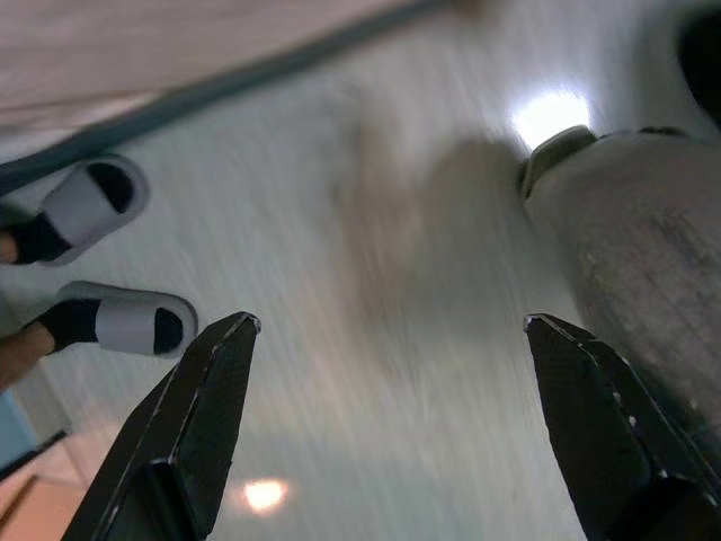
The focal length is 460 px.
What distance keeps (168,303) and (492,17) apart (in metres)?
0.525

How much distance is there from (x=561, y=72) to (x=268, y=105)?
1.121 ft

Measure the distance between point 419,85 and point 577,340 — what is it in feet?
1.642

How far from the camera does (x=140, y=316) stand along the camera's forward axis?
592 mm

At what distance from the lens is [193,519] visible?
76 mm

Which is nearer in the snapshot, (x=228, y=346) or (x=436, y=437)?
(x=228, y=346)

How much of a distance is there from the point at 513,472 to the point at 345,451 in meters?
0.237

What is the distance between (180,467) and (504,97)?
54.5 centimetres

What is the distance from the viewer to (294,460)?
26.73 inches

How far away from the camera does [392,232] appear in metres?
0.579

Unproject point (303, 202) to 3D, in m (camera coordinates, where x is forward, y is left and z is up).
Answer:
(0.585, 0.076, 0.084)

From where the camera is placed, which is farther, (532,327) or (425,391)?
(425,391)

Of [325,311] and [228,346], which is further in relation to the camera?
[325,311]

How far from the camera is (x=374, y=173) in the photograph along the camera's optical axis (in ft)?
1.854

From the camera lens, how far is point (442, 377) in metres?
0.619

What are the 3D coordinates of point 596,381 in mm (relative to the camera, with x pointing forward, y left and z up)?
(82, -42, -20)

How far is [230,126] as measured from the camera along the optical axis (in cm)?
57.3

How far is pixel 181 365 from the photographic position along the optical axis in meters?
0.086

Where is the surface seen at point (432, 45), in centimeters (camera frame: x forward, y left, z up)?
(52.8, -7.9, 25.6)

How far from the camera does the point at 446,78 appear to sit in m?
0.532

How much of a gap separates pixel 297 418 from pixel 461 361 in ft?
0.813
